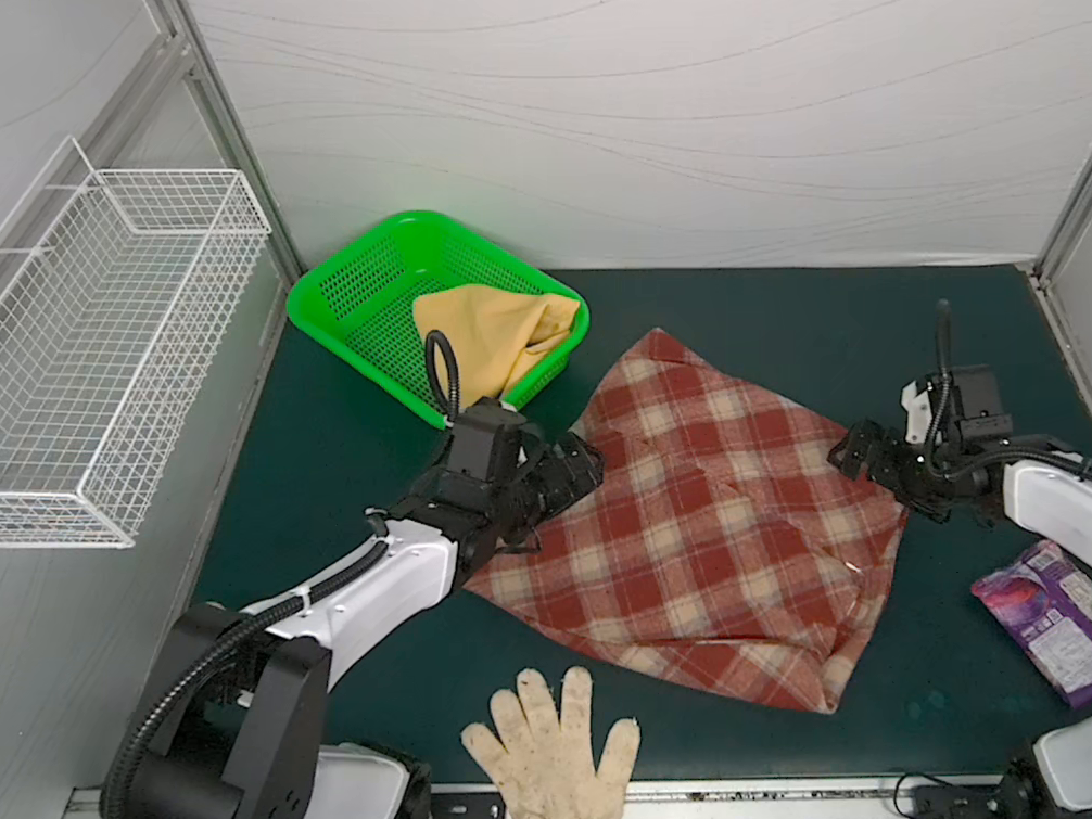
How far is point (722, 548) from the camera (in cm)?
94.1
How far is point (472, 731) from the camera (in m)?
0.806
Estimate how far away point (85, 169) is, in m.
0.768
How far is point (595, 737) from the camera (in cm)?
80.6
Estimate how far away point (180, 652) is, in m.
0.449
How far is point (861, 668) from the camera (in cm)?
83.4
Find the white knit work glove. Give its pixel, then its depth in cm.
(564, 795), 76.8 cm
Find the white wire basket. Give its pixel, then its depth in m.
(42, 397), 0.696 m
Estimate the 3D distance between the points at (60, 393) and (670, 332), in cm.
70.6
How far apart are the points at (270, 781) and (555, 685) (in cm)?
45.3
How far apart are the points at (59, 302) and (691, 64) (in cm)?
72.6
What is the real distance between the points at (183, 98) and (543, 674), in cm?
81.9
